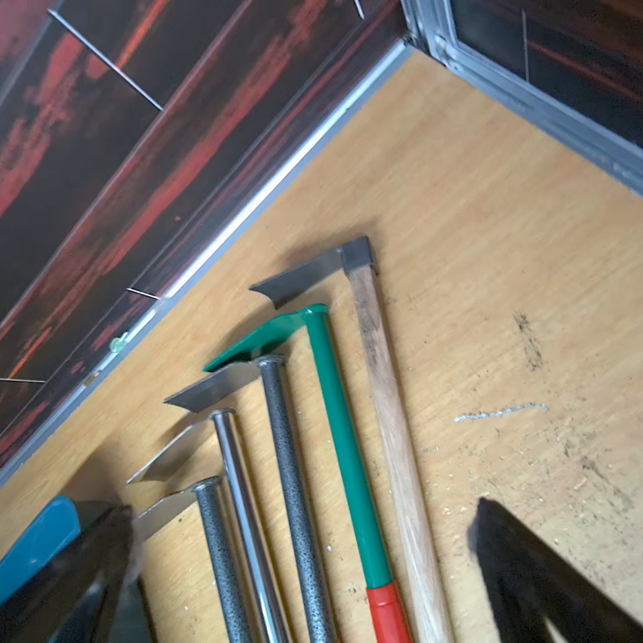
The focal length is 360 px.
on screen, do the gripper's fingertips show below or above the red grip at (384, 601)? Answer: Above
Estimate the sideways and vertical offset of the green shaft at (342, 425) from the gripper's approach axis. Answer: Right 42 mm and down 135 mm
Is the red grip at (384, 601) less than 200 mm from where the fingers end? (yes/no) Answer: No
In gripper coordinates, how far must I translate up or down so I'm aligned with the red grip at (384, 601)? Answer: Down 207 mm
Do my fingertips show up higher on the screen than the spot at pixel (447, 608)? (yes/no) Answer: Yes
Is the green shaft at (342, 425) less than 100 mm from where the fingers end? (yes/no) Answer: No
